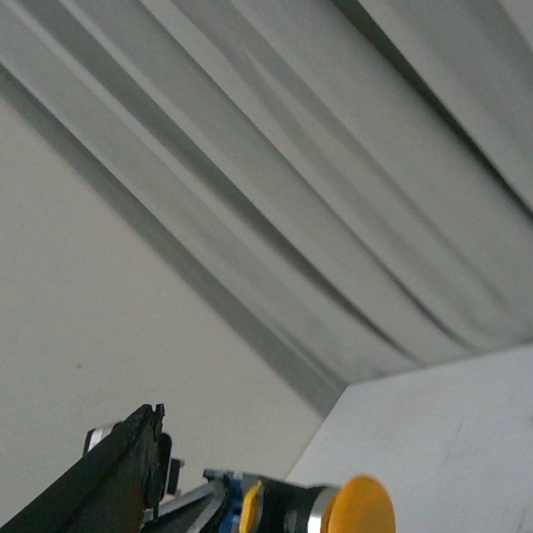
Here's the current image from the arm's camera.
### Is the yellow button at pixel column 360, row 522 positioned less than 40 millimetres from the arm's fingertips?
No.

